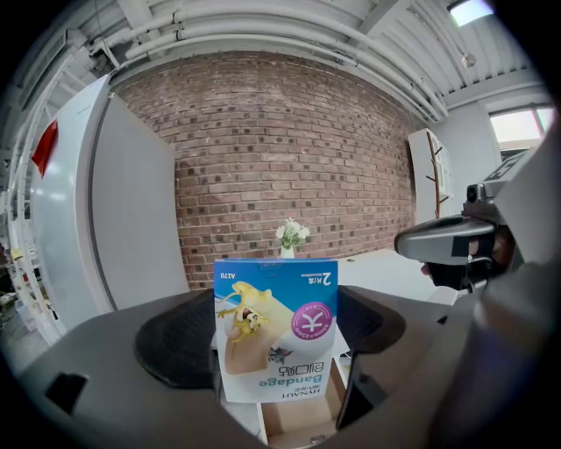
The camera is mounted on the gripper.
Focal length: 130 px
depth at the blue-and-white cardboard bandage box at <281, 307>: 7.4 cm
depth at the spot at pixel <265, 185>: 77.6 cm
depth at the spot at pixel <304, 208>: 84.3 cm
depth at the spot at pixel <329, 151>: 84.0 cm
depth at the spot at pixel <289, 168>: 79.5 cm
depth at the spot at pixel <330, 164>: 85.1 cm
